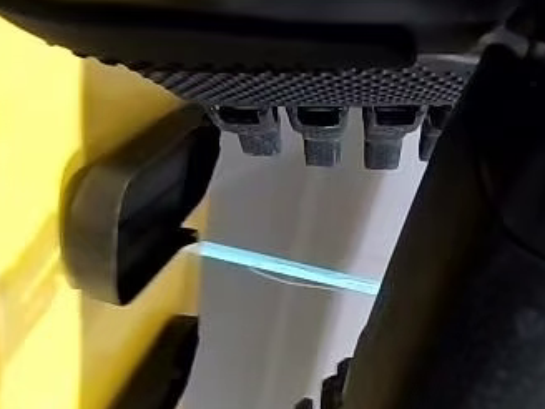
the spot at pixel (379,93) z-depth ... 9.3 centimetres
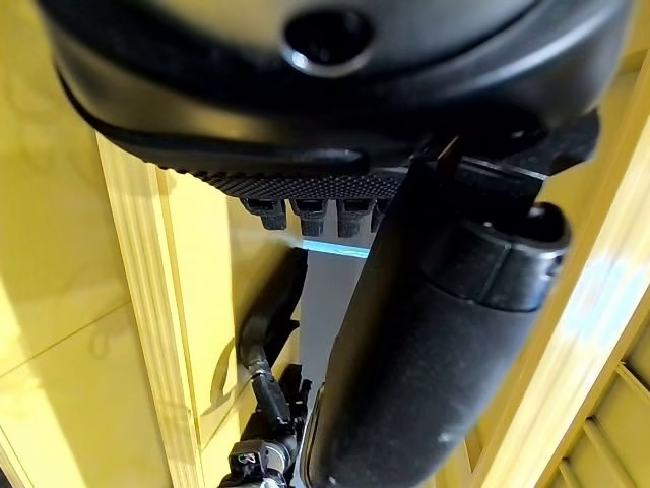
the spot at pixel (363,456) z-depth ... 8.4 centimetres
